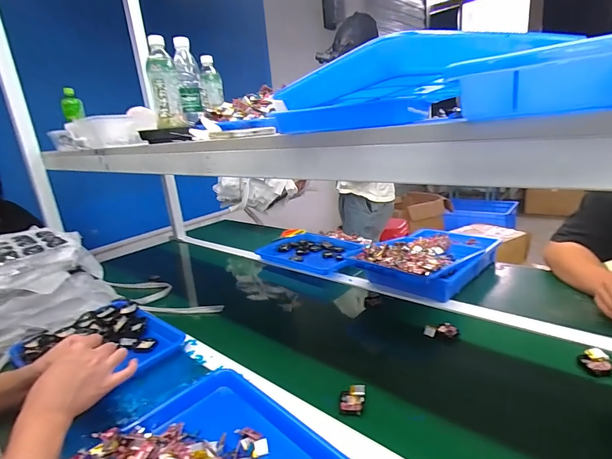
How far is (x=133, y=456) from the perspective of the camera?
451 mm

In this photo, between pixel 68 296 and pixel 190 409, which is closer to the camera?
pixel 190 409

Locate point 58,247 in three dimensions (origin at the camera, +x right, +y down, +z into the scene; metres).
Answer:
(-0.574, 0.043, 0.825)

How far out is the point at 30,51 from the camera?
1.095 meters

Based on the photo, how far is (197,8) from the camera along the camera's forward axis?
1.563 m

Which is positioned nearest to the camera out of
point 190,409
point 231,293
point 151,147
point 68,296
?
point 190,409

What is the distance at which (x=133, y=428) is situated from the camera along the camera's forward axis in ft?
1.657

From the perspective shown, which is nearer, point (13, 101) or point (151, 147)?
point (151, 147)

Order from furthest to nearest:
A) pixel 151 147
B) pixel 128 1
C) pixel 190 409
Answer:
1. pixel 128 1
2. pixel 151 147
3. pixel 190 409

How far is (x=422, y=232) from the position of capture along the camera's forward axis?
3.692 feet

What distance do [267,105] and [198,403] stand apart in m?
0.531

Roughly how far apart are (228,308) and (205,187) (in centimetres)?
57.9

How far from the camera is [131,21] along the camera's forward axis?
121.0cm

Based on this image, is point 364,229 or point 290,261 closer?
point 290,261

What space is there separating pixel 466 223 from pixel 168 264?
2.119 metres

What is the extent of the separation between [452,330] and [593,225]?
1.595 feet

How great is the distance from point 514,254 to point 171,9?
224.4cm

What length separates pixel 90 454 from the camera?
0.474 metres

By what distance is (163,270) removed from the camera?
4.862 feet

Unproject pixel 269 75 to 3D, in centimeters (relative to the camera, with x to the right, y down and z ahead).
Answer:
(-23.2, -98.1, 225.3)

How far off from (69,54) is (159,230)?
0.952 m

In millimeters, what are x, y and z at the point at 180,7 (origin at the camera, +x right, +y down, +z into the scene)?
(-513, -906, 1450)

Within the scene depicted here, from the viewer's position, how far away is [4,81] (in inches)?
39.24
